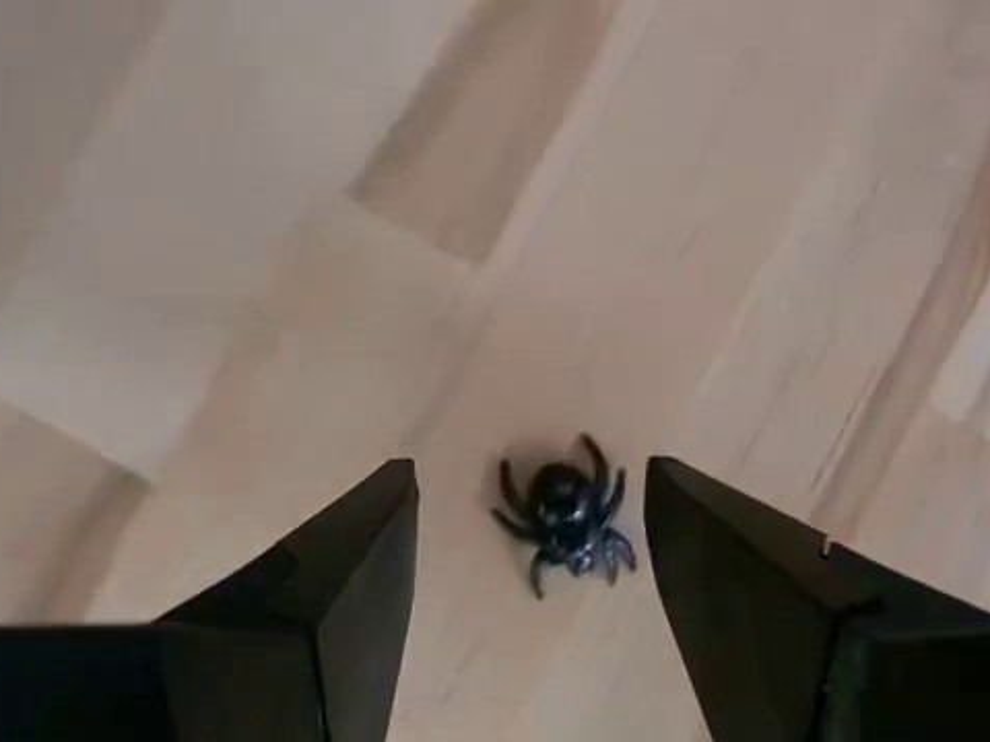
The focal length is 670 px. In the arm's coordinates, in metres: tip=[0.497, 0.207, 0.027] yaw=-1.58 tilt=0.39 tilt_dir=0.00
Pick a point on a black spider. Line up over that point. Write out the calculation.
Black spider: at (562, 508)
Where the gripper would land: (528, 465)
Gap right in the image: about 0.007 m
Gap up in the image: about -0.008 m
Image right, in the arm's axes = (cos(yaw), sin(yaw)) = (cos(-1.58), sin(-1.58)) = (-0.009, -1.000)
Image up, in the arm's axes = (-sin(yaw), cos(yaw)) = (1.000, -0.009)
Move = gap right * image right + gap up * image up = 0.007 * (-0.009, -1.000) + (-0.008) * (1.000, -0.009) = (-0.008, -0.007) m
Goal = tip + move = (0.497, 0.207) + (-0.008, -0.007) = (0.489, 0.200) m
Distance to move = sqrt((-0.008)^2 + (-0.007)^2) = 0.011 m
Lined up already (within 0.02 m)? 0.011 < 0.02, so yes
